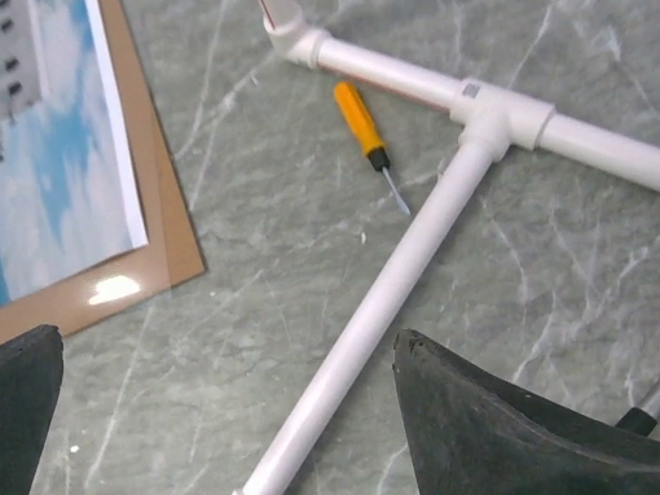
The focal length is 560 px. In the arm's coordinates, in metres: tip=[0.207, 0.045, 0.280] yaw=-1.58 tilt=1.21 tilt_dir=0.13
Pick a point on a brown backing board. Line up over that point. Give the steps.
Brown backing board: pixel (162, 264)
Going straight down, the gripper lands at: (373, 405)
Offset right in the picture ≈ -0.170 m
Offset up in the picture ≈ 0.121 m
Picture right, in the arm's axes = (cos(yaw), sin(yaw)) = (cos(-1.58), sin(-1.58)) = (-0.009, -1.000)
Picture up, in the arm's axes = (-sin(yaw), cos(yaw)) = (1.000, -0.009)
Move = offset right × picture right + offset up × picture up = -0.170 × (-0.009, -1.000) + 0.121 × (1.000, -0.009) = (0.123, 0.169) m
New position = tip + move = (0.207, 0.045) + (0.123, 0.169) = (0.330, 0.214) m
Distance to move = √(0.123² + 0.169²) = 0.209 m
Lined up before the move (within 0.02 m)? 0.209 ≥ 0.02, so no
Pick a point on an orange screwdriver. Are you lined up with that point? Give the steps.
Orange screwdriver: pixel (352, 109)
Going straight down, the gripper lands at: (373, 405)
Offset right in the picture ≈ 0.002 m
Offset up in the picture ≈ 0.232 m
Picture right, in the arm's axes = (cos(yaw), sin(yaw)) = (cos(-1.58), sin(-1.58)) = (-0.009, -1.000)
Picture up, in the arm's axes = (-sin(yaw), cos(yaw)) = (1.000, -0.009)
Move = offset right × picture right + offset up × picture up = 0.002 × (-0.009, -1.000) + 0.232 × (1.000, -0.009) = (0.232, -0.004) m
New position = tip + move = (0.207, 0.045) + (0.232, -0.004) = (0.439, 0.041) m
Distance to move = √(0.232² + (-0.004)²) = 0.232 m
Lined up (within 0.02 m)? 0.232 ≥ 0.02, so no
